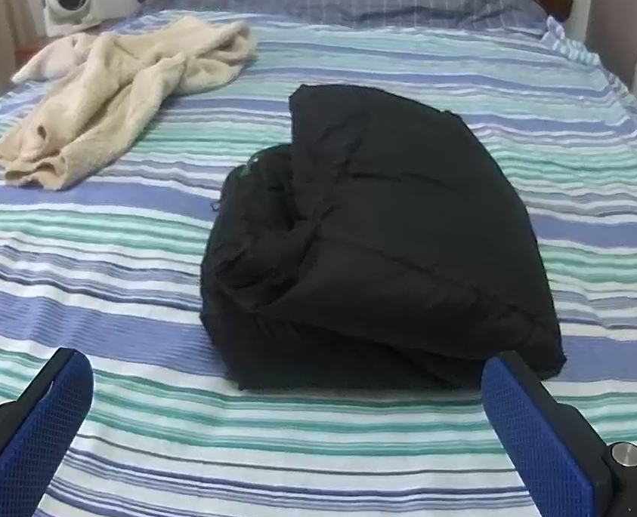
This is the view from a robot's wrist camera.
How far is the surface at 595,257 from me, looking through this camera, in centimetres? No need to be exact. 50 centimetres
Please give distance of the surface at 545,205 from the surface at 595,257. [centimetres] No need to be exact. 11 centimetres
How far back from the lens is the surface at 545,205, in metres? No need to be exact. 0.57 metres
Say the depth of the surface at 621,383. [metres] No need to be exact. 0.37 metres
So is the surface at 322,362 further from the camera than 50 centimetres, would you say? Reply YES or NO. NO
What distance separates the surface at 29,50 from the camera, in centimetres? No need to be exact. 164 centimetres
